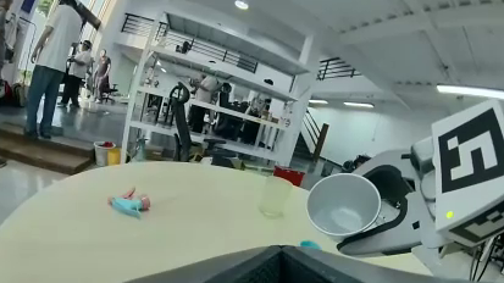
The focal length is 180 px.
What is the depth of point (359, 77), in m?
4.75
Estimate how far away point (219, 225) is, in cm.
39.1
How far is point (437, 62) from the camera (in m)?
2.26
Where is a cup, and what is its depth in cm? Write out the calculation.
Position in the image: (344, 206)
Endpoints: (309, 216), (379, 193)
Span in pixels = √((379 − 309)² + (216 − 193)²) = 74 px
Physical span ≈ 8.2 cm
Distance from the camera = focal length × physical span / span in pixels = 180 × 8.2 / 74 = 19.9 cm
